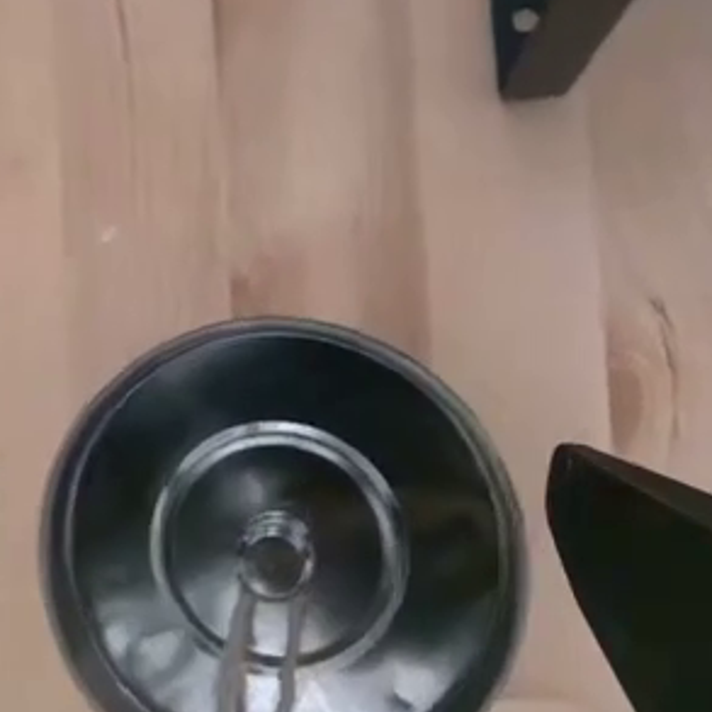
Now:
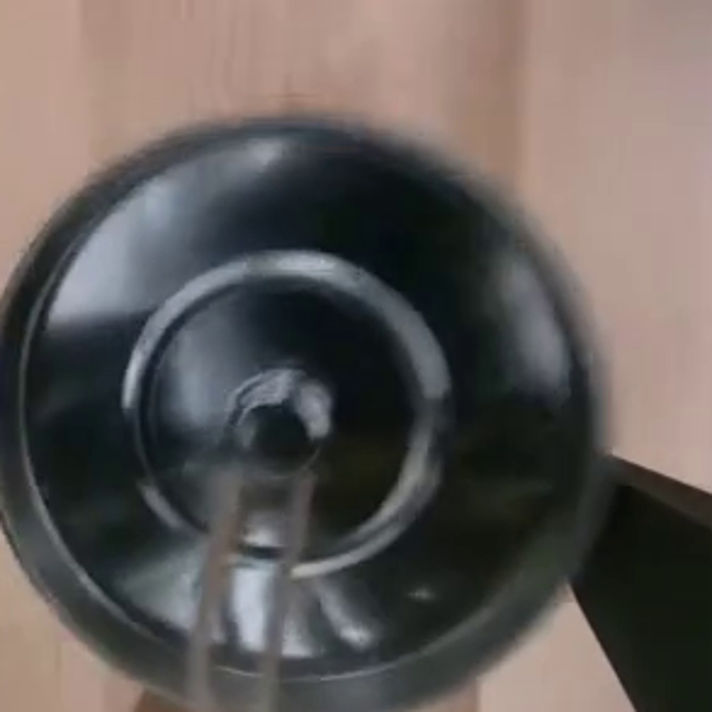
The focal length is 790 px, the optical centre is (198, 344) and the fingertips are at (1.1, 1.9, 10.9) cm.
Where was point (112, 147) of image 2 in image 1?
[91, 328]
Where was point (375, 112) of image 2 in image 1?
[307, 288]
